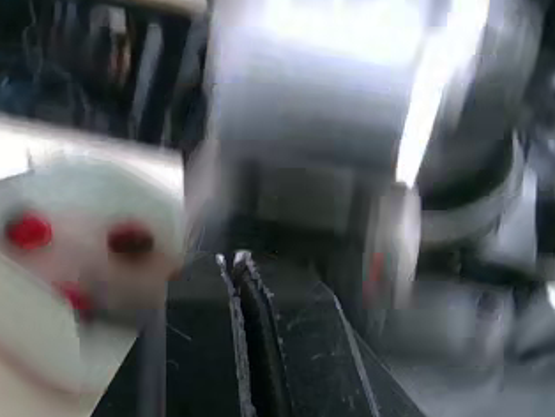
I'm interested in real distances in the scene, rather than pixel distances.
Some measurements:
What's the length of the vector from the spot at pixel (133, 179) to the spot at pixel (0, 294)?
approximately 0.147 m

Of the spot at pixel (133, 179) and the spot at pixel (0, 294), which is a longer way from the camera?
the spot at pixel (133, 179)

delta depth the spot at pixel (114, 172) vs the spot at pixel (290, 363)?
approximately 0.416 m

